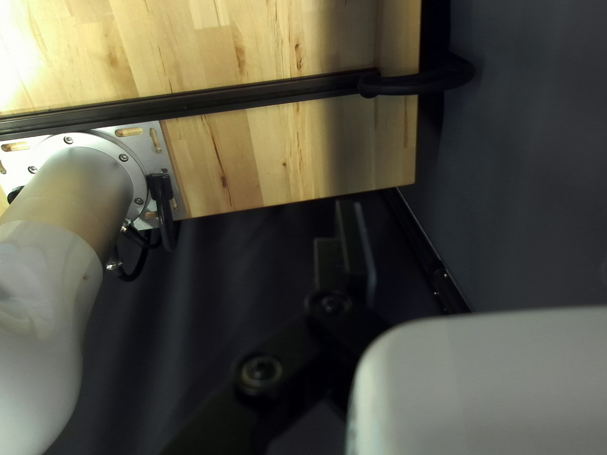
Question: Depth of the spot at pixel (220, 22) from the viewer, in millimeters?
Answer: It's roughly 431mm from the lens.

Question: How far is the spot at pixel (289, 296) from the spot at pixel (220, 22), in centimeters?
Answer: About 41.8cm.

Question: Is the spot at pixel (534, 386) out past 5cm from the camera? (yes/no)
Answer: Yes.

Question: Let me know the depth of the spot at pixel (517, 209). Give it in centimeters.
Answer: Looks like 46.8cm.

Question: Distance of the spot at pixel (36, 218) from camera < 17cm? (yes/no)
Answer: No.

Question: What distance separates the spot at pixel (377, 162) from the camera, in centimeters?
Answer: About 53.4cm.

